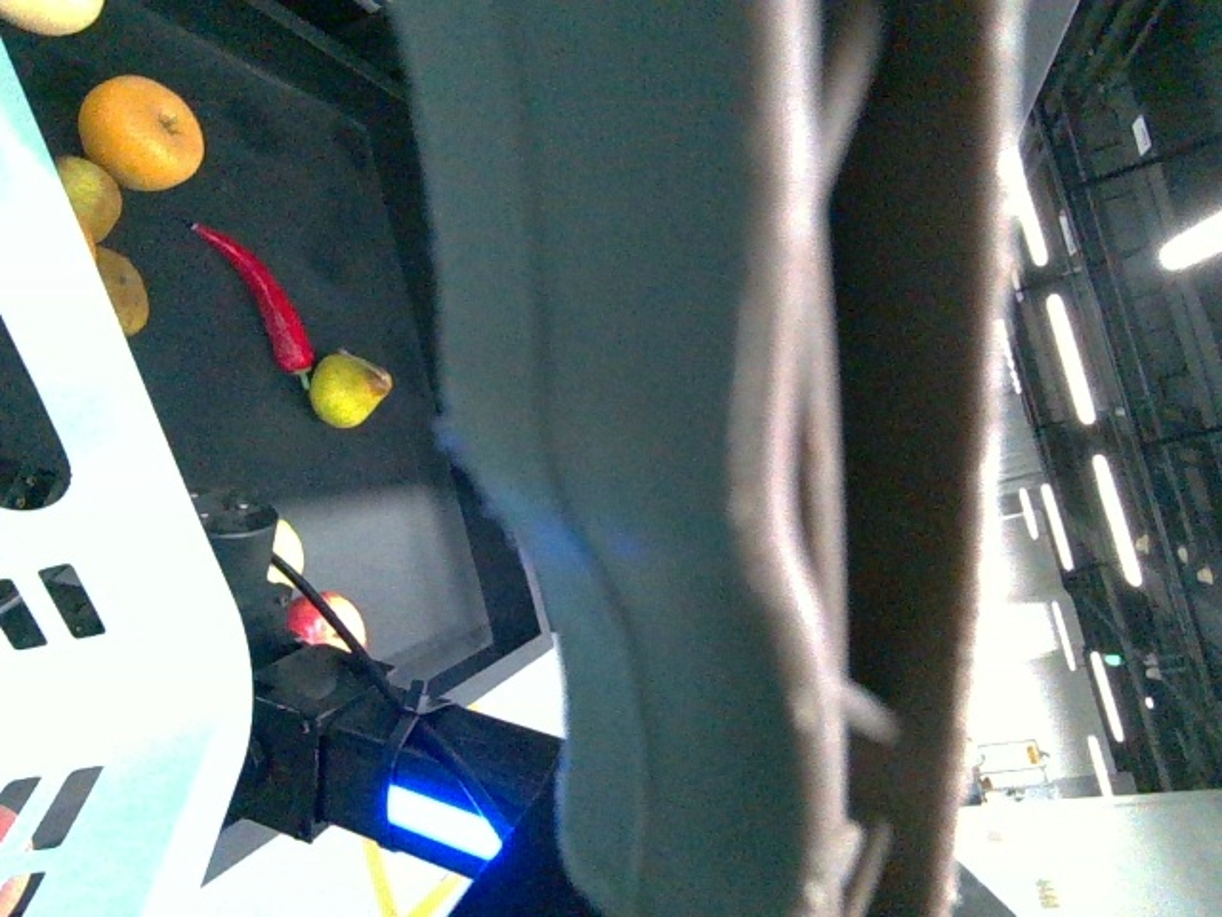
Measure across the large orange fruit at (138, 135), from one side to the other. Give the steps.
True size ~ 8.0 cm
Edges: (105, 169), (178, 96)
Size in pixels = sqrt((178 - 105)**2 + (169 - 96)**2) = 103 px
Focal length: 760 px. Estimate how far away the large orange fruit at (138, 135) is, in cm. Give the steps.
Distance = focal length * true size / size in pixels = 760 * 8.0 / 103 = 59.0 cm
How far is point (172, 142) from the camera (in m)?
0.573
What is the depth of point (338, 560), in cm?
71.0
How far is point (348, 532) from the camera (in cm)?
73.3
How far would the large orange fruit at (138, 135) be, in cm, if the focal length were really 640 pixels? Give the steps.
Distance = focal length * true size / size in pixels = 640 * 8.0 / 103 = 49.7 cm
